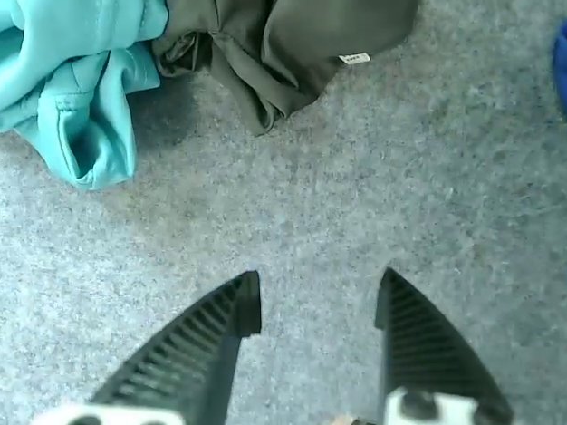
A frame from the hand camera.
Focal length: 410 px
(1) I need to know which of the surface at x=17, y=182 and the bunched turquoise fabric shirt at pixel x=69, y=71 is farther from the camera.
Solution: The surface at x=17, y=182
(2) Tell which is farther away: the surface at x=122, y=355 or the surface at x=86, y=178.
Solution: The surface at x=122, y=355
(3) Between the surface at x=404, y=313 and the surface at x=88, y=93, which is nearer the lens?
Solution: The surface at x=404, y=313
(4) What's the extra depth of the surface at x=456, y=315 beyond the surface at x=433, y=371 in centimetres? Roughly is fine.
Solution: ~16 centimeters
